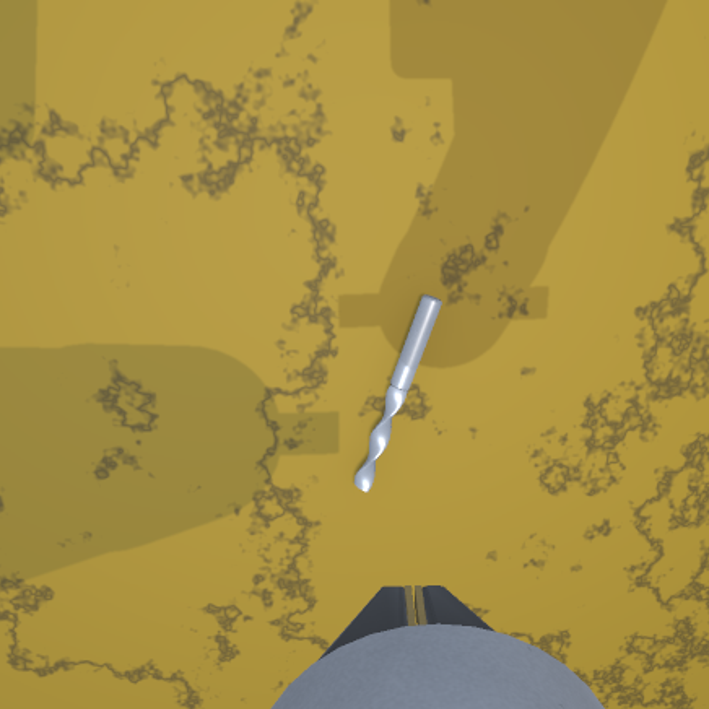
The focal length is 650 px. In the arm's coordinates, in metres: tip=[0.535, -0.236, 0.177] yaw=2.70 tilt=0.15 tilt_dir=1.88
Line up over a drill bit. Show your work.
Drill bit: pixel (399, 386)
Where the gripper would land: (353, 369)
Error right in the image: about 0.023 m
Error up in the image: about -0.007 m
Image right, in the arm's axes = (cos(yaw), sin(yaw)) = (cos(2.70), sin(2.70)) = (-0.904, 0.427)
Image up, in the arm's axes = (-sin(yaw), cos(yaw)) = (-0.427, -0.904)
Move = error right * image right + error up * image up = 0.023 * (-0.904, 0.427) + (-0.007) * (-0.427, -0.904) = (-0.018, 0.016) m
Goal = tip + move = (0.535, -0.236) + (-0.018, 0.016) = (0.517, -0.220) m
Distance to move = sqrt((-0.018)^2 + 0.016^2) = 0.024 m
Lined up to begin with (within 0.02 m)? 0.024 >= 0.02, so no
